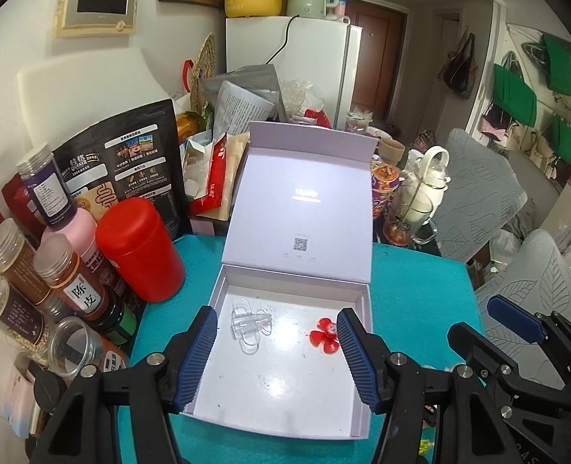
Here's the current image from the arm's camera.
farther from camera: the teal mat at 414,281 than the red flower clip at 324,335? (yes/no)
Yes.
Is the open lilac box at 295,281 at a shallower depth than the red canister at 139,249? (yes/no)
No.
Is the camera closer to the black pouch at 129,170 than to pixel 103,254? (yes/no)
No.
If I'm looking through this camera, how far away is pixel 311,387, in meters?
0.279
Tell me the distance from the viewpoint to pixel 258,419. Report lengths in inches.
9.6
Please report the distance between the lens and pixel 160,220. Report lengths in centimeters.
31.4
